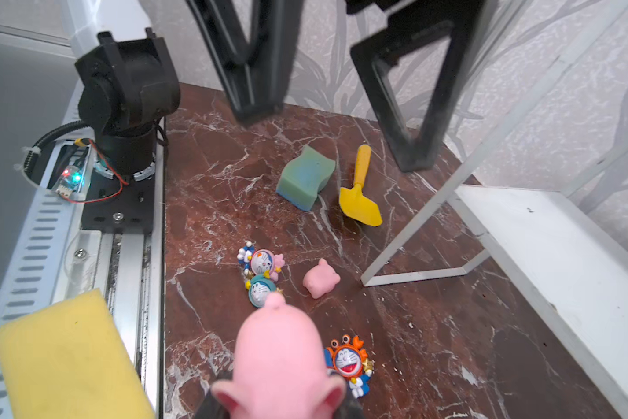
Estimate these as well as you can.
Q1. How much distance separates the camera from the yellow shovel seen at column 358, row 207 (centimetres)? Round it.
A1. 48 cm.

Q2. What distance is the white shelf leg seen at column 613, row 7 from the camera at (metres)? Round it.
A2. 0.18 m.

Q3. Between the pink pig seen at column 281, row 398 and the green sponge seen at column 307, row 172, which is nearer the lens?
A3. The pink pig.

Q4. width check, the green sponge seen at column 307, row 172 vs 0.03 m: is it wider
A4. Yes.

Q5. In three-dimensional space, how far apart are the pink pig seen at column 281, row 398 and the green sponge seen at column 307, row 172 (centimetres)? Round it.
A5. 40 cm.

